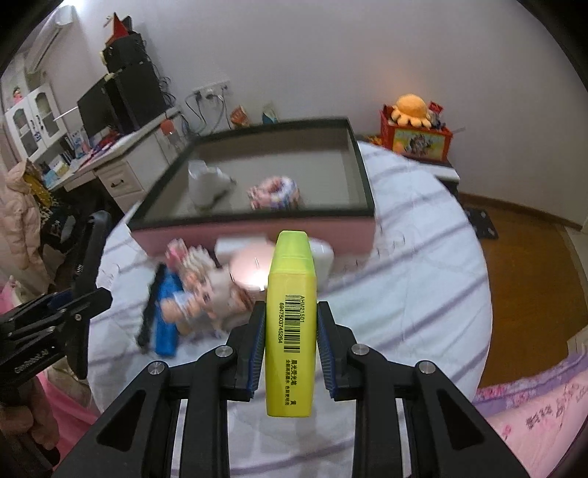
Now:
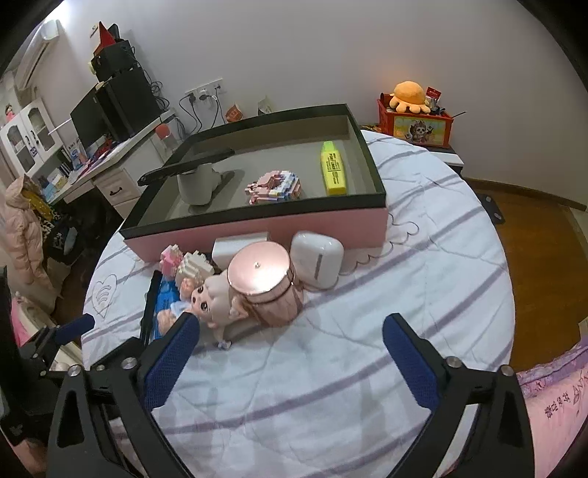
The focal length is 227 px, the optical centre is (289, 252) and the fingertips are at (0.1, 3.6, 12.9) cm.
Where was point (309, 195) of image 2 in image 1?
[307, 202]
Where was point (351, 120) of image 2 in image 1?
[351, 133]
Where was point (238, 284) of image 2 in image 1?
[239, 279]
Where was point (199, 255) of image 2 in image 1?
[202, 250]
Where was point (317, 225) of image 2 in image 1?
[311, 231]
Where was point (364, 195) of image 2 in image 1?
[357, 206]
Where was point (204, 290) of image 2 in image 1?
[207, 283]
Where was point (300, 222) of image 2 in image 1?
[297, 226]
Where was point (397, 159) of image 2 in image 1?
[391, 173]
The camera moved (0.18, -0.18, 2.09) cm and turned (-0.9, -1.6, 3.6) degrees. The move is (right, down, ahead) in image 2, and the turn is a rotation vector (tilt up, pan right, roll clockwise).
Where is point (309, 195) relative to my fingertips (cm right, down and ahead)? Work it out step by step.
Same point in image 1: (307, 202)
Lens distortion: small
Without the rotation = (307, 202) rotated by (0.9, 1.6, -3.6) degrees = (310, 197)
Shift in y = 197 - 195 = 2 px, too small to triangulate
Estimated depth ≈ 25.1 cm
Right of the camera ≈ 2.3 cm
Down from the camera ≈ -6.5 cm
Offset = (right, down, depth) - fingertips = (2.3, -6.5, 25.1) - (0.1, 3.6, 12.9) = (2.2, -10.1, 12.2) cm
If I closed now, would that point be between the fingertips? no
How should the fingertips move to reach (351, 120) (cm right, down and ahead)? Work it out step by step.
Same point in image 1: (351, 133)
Lens distortion: too large to triangulate
Estimated depth ≈ 26.1 cm
Right of the camera ≈ 8.4 cm
Down from the camera ≈ -17.8 cm
Offset = (right, down, depth) - fingertips = (8.4, -17.8, 26.1) - (0.1, 3.6, 12.9) = (8.3, -21.4, 13.2) cm
If I closed now, would that point be between the fingertips? no
